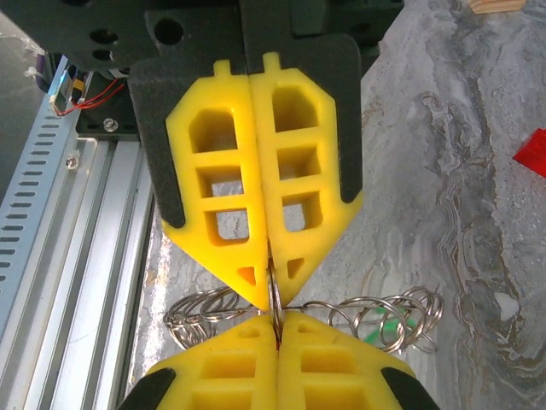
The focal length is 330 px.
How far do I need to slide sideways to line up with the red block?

right by 24.2 cm

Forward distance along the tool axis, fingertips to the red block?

23.0 cm

